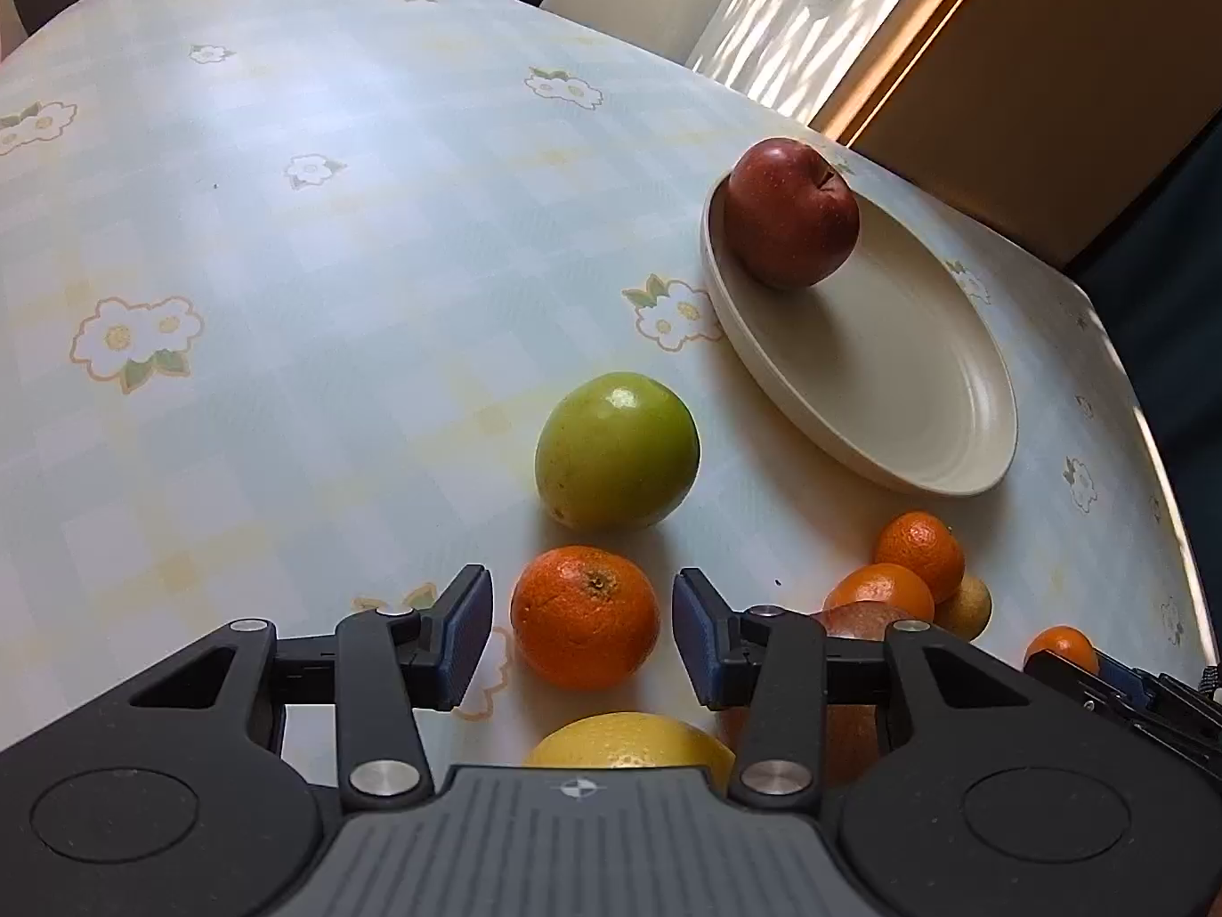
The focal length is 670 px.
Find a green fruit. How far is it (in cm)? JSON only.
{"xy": [619, 450], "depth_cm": 17.5}
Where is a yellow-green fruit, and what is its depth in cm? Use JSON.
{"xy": [604, 740], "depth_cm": 13.7}
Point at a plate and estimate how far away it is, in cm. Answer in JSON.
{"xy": [882, 362], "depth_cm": 30.3}
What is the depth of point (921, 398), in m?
0.30
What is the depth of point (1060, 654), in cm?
21.7
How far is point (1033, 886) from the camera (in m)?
0.04
